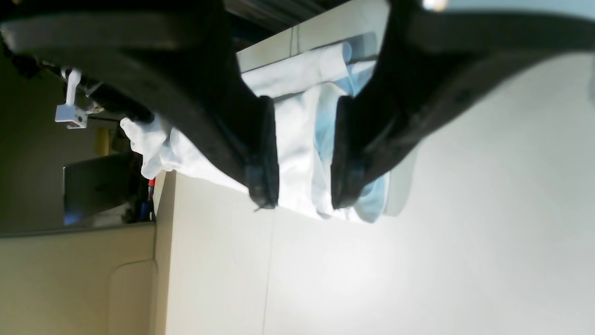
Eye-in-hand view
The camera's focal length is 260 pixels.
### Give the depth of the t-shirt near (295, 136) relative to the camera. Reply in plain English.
The t-shirt near (295, 136) appears at a camera distance of 25.6 cm.

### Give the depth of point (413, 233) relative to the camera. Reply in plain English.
Point (413, 233) appears at a camera distance of 18.9 cm.

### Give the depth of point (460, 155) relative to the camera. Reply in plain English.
Point (460, 155) appears at a camera distance of 17.2 cm.

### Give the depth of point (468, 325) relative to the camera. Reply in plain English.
Point (468, 325) appears at a camera distance of 16.2 cm.

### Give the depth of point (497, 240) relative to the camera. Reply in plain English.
Point (497, 240) appears at a camera distance of 15.5 cm.

